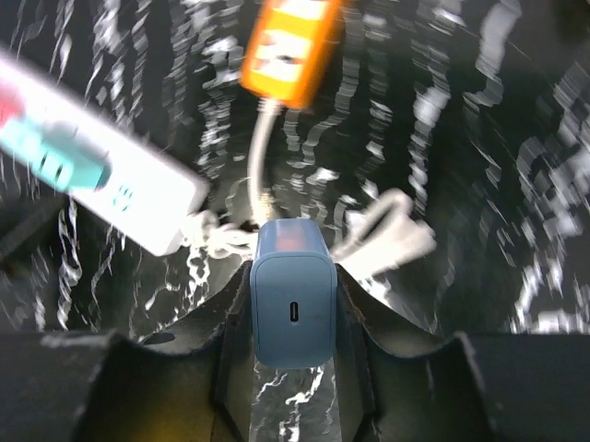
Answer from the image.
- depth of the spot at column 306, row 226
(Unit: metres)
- ~0.144 metres
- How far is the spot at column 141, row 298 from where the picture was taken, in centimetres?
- ~37.8 centimetres
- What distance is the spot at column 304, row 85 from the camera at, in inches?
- ~11.7 inches
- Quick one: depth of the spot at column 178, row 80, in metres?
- ~0.344 metres
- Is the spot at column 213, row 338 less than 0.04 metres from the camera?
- Nope
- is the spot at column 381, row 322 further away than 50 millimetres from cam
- Yep
